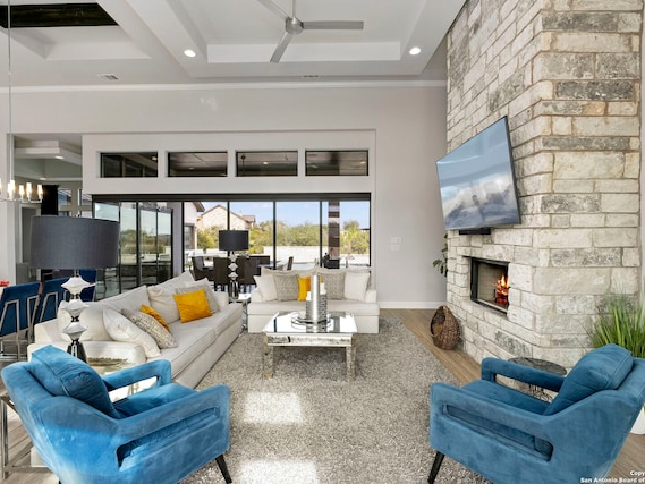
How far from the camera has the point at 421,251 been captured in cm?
647

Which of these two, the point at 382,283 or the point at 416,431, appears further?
the point at 382,283

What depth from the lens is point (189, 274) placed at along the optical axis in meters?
4.69

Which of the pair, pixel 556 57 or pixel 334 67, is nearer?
pixel 556 57

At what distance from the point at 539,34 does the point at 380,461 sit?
329 cm

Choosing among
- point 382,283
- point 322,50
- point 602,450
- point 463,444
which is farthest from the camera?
point 382,283

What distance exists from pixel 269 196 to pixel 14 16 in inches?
168

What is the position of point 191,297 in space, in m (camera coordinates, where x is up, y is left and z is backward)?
(-0.63, 1.49, -3.84)

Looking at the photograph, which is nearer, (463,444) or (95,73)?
(463,444)

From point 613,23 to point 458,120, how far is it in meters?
1.66

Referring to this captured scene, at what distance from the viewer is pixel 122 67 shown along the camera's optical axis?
5.52 meters

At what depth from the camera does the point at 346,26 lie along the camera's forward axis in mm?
3657

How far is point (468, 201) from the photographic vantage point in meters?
3.59

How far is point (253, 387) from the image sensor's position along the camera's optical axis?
3.04m

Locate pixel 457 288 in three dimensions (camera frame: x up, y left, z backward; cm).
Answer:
(-57, -167, -427)

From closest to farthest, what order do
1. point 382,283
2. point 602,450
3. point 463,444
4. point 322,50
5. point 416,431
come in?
point 602,450 → point 463,444 → point 416,431 → point 322,50 → point 382,283

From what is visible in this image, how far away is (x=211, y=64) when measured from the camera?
5.24m

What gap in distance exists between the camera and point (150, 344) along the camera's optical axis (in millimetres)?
2575

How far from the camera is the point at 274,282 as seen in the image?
5.04 meters

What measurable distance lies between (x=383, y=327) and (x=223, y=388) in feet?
11.8

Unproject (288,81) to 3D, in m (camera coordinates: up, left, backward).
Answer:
(2.93, 0.62, -6.22)

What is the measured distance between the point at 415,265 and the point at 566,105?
13.3ft

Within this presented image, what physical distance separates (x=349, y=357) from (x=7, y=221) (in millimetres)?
7109
